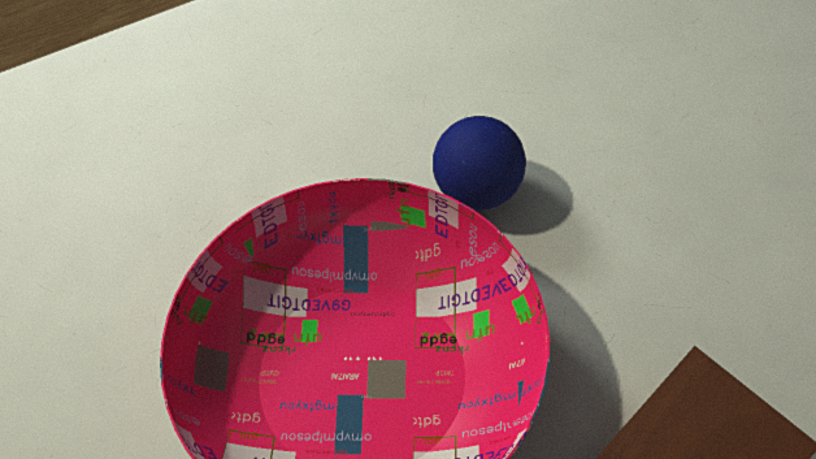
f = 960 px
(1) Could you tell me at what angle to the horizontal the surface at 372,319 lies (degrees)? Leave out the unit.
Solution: 0
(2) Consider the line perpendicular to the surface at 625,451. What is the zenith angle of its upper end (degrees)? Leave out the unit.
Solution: 22
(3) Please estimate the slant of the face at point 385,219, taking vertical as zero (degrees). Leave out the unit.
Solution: 39
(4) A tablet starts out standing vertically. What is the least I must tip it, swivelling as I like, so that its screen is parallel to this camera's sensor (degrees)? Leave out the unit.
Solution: 58
